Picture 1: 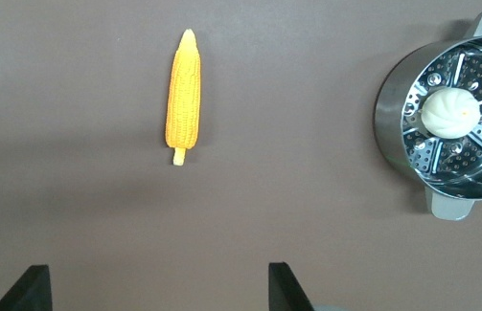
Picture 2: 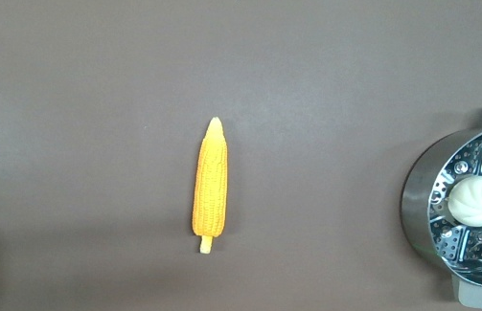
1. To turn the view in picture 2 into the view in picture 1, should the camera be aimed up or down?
Down
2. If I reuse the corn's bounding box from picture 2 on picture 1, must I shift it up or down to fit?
Up
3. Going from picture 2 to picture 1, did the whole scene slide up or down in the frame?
Up
